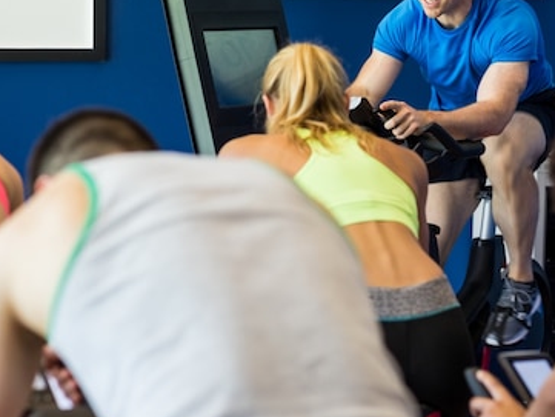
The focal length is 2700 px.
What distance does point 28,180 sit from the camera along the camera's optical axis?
366 cm

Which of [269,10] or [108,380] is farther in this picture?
[269,10]

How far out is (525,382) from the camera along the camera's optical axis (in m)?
4.28

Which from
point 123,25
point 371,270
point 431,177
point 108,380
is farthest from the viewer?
point 123,25

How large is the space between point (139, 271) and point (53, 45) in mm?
6548

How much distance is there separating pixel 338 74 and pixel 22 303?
2.77 meters

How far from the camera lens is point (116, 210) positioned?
2925 mm

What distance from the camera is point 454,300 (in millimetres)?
5297

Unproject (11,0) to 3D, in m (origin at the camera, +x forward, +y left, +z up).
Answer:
(9.22, 0.91, 0.71)

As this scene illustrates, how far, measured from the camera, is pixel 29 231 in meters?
3.00

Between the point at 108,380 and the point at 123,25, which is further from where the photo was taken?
the point at 123,25

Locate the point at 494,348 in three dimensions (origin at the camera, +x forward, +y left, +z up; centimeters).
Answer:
(867, -70, -45)

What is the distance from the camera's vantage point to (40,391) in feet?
13.7

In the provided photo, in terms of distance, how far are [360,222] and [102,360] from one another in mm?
2386

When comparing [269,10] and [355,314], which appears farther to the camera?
[269,10]

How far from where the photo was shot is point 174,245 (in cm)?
290

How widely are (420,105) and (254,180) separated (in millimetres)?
7182

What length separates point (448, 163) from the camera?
7.43 meters

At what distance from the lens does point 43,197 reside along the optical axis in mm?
3041

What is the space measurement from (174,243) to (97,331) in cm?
13

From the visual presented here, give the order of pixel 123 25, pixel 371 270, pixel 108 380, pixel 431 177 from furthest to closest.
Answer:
pixel 123 25 → pixel 431 177 → pixel 371 270 → pixel 108 380

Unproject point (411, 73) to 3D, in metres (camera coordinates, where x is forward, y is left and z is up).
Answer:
(10.24, -0.51, 0.51)

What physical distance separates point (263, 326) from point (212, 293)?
0.07m
